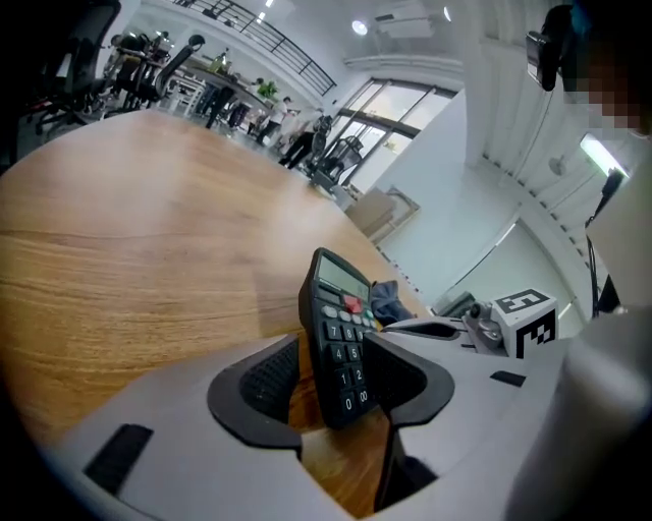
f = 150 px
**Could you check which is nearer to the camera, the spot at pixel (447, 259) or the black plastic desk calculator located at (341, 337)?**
The black plastic desk calculator located at (341, 337)

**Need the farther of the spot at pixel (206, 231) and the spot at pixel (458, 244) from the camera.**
The spot at pixel (458, 244)

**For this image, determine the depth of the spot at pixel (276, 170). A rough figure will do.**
Approximately 0.6 meters

